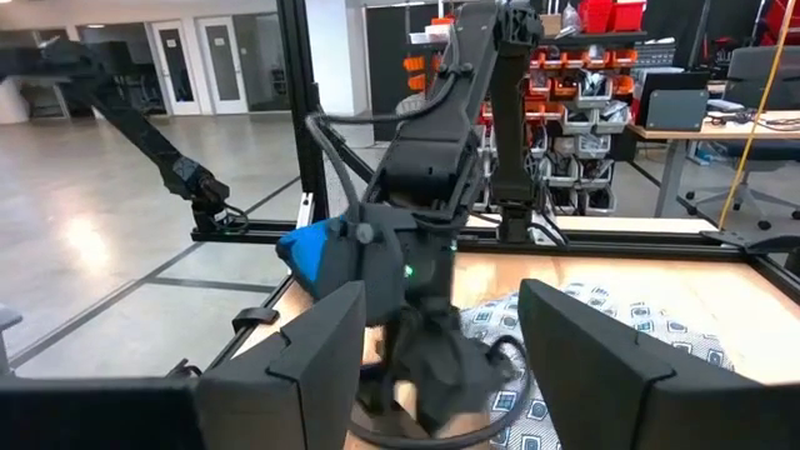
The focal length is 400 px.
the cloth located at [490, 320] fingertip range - 364 millimeters
